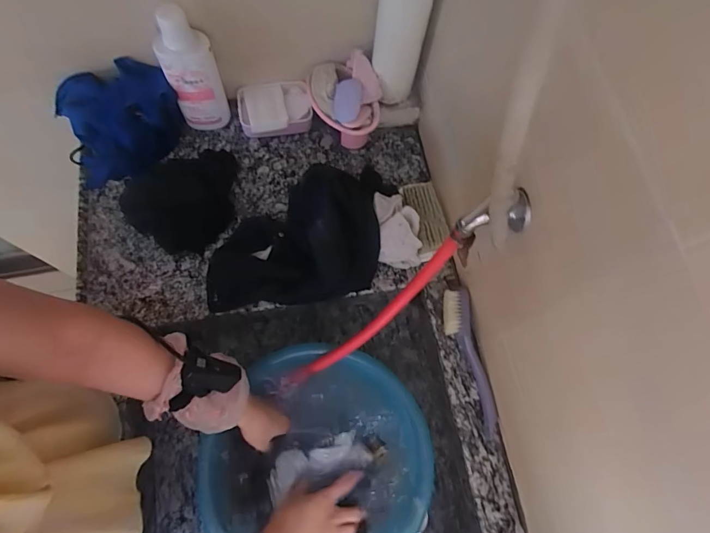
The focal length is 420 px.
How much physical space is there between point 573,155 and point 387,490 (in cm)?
53.1

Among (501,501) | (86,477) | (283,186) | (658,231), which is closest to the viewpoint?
(86,477)

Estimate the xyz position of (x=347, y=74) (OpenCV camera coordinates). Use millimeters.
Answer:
(-14, -324, 712)

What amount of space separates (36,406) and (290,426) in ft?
1.12

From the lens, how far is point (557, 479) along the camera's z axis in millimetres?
595

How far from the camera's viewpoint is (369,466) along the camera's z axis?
0.64 meters

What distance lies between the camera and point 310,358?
2.218ft

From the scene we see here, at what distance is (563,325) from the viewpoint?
1.944 ft

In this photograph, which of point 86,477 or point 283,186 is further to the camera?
point 283,186

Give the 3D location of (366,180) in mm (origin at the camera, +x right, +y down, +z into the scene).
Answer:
(19, -151, 733)

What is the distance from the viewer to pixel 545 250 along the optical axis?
1.872 ft

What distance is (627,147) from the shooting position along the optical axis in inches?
17.86

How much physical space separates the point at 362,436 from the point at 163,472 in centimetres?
36.6

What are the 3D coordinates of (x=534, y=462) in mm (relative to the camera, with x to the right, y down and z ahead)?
(264, 288, 613)

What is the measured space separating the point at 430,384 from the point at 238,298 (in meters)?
0.41

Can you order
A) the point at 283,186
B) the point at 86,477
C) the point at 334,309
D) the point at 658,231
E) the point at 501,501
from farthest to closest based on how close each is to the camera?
the point at 334,309 > the point at 283,186 > the point at 501,501 > the point at 658,231 > the point at 86,477

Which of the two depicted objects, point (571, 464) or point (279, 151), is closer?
point (571, 464)

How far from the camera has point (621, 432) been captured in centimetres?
58.0

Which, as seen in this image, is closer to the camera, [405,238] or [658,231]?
[658,231]

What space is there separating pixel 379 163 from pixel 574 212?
1.145 ft

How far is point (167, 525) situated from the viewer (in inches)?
27.68

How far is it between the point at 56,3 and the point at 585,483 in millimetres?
1013

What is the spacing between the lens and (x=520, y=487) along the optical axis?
1.966 ft
